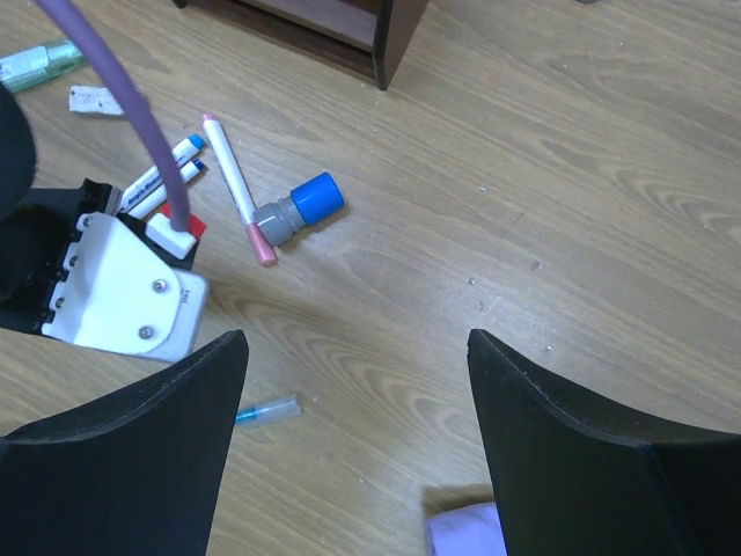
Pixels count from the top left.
Query: Suppose you drive the end effector forward by 0.092 m. Would you still come up short of the blue cap at (x=317, y=199)?
Result: Yep
Query: Side of the marker at (x=214, y=132) with respect to the end effector: left or right?
Result: left
Query: I need the approach-axis distance from the fingertips to the marker at (x=214, y=132). (in meters) No need to be exact. Just the number.
Result: 0.22
Query: so is the blue cap at (x=317, y=199) left of the tool tip or what
Result: Yep
